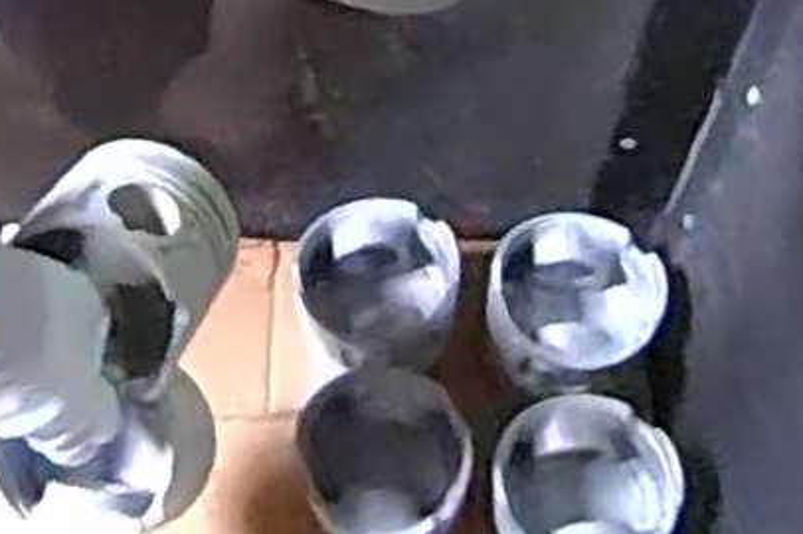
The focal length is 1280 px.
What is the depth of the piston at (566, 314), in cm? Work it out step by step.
Opposite edges: (485, 303), (669, 303)
Real size ≈ 10.7 cm
Size in the image = 669 - 485 = 184 px
Distance = focal length · real size / size in the image = 1280 · 10.7 / 184 = 74.4 cm
